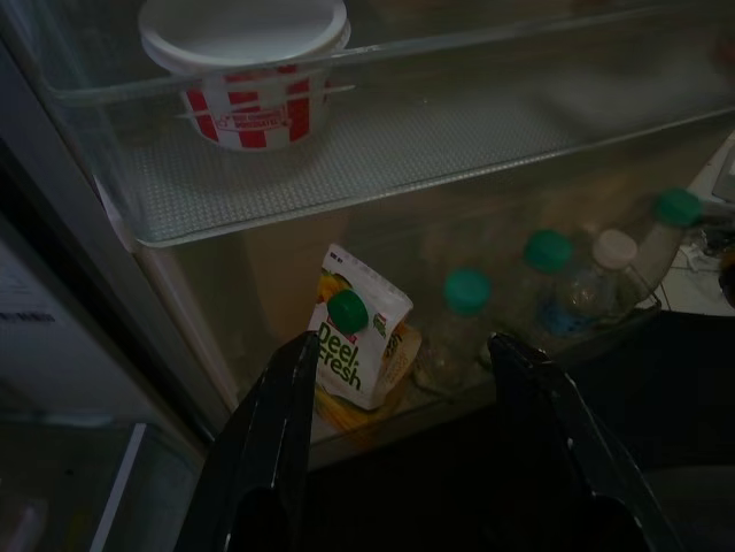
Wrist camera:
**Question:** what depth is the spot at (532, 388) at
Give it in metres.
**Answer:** roughly 0.086 metres

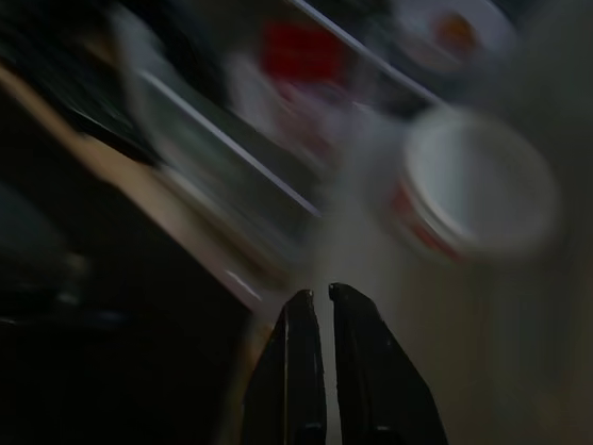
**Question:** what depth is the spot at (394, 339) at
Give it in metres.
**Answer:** roughly 0.085 metres

